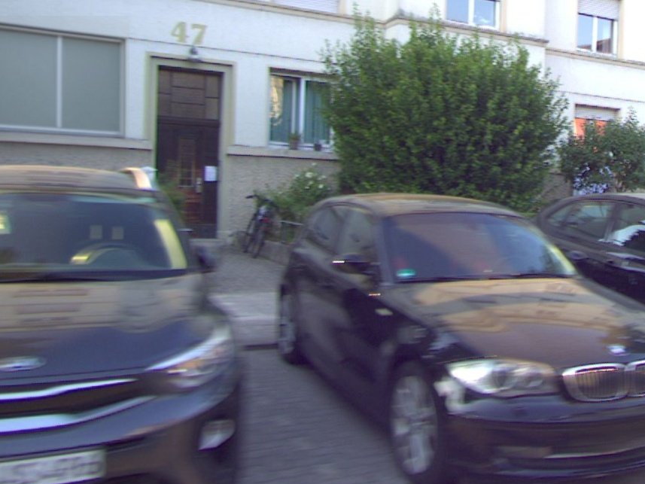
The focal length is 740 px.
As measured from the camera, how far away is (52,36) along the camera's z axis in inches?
600

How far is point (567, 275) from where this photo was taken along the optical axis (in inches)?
179

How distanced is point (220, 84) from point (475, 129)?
5.97 m

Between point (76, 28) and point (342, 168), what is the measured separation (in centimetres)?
578

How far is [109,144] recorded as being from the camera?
1558cm

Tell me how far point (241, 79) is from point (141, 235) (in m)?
11.7

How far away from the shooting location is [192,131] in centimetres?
1649

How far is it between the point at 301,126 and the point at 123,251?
1318cm

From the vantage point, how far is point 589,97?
1927 cm

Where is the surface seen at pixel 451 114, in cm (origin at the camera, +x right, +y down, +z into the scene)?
(226, -216, 1284)

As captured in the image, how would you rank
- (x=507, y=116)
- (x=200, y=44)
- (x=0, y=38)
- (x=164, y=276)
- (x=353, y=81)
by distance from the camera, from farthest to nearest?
(x=200, y=44) > (x=0, y=38) > (x=353, y=81) > (x=507, y=116) > (x=164, y=276)

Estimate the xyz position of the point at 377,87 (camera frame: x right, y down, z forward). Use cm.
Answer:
(100, -268, 1336)

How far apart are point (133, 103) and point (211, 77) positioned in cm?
233

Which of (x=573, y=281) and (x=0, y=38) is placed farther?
(x=0, y=38)

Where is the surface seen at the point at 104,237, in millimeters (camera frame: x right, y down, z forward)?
(-1168, -32, 4447)

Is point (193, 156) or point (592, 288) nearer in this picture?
point (592, 288)

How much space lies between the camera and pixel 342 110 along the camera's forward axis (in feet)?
45.1

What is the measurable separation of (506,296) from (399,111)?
9.23 meters

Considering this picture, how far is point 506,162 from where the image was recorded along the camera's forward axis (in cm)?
1294

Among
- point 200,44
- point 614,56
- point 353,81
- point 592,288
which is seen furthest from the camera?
point 614,56

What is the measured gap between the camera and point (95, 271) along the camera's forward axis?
12.6 feet

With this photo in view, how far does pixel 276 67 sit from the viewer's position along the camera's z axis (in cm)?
1676
